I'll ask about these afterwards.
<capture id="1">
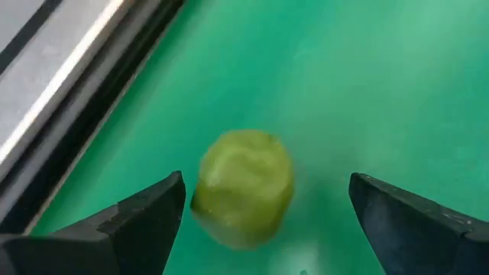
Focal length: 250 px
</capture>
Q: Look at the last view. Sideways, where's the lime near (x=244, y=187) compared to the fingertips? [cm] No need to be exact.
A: left: 1 cm
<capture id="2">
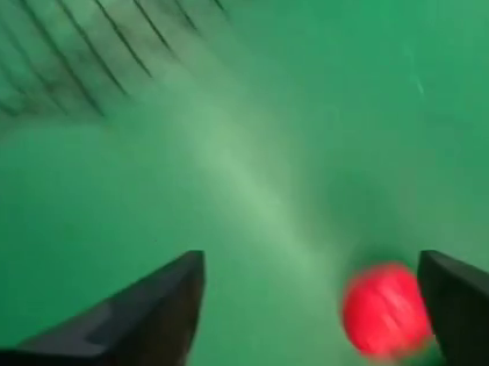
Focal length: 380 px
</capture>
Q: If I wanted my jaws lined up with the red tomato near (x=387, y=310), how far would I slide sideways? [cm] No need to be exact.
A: right: 6 cm
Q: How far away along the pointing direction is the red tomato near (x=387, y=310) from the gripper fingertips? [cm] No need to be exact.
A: 14 cm
